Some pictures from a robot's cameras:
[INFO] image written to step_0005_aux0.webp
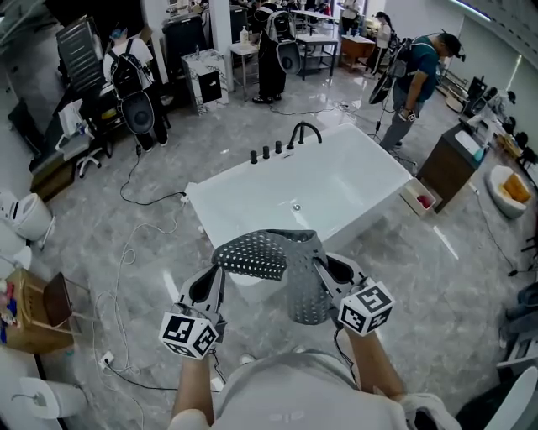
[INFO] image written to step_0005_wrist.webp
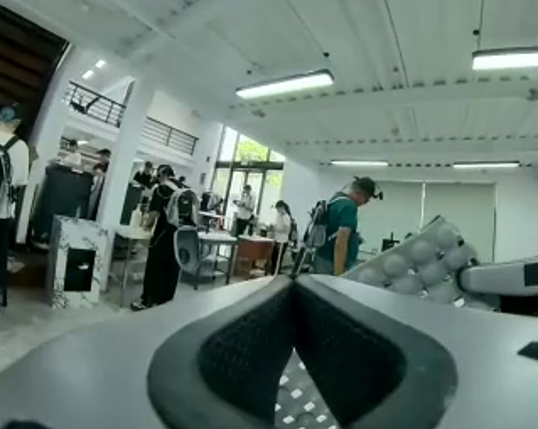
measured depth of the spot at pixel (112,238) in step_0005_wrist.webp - 2.75 meters
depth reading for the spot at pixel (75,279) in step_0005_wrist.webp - 2.15 meters
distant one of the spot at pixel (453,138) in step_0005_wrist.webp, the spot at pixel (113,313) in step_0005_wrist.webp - The spot at pixel (453,138) in step_0005_wrist.webp
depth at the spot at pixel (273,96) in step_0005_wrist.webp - 3.39 meters
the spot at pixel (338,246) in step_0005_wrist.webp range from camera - 2.12 meters
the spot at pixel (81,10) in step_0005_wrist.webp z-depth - 1.77 meters
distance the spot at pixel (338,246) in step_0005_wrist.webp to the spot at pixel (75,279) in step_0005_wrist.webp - 2.42 meters
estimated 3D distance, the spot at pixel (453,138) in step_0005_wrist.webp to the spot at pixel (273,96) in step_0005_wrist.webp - 3.26 meters
